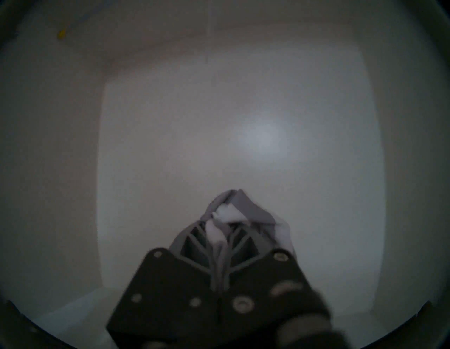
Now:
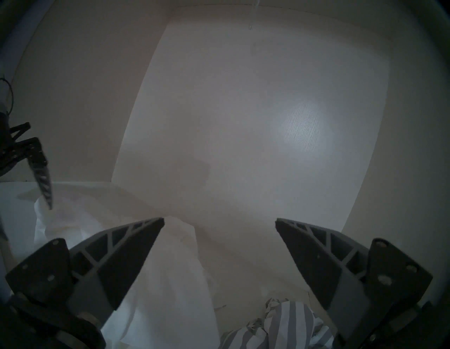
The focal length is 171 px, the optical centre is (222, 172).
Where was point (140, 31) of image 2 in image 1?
[76, 102]
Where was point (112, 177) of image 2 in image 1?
[103, 282]
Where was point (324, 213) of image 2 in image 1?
[365, 235]
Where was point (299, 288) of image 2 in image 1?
[364, 314]
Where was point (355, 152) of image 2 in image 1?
[369, 159]
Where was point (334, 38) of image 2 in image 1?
[298, 44]
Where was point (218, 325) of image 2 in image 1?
out of view
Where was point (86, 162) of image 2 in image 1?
[68, 280]
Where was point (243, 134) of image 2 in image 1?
[243, 185]
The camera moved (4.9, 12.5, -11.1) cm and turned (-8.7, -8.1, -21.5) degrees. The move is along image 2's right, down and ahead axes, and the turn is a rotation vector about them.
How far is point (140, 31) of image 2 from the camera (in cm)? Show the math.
In image 1: (76, 102)
Lens distortion: too large to triangulate
Estimated depth ≈ 61.8 cm
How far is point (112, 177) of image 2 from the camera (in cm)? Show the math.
In image 1: (103, 282)
Lens distortion: too large to triangulate
Estimated depth ≈ 78.7 cm
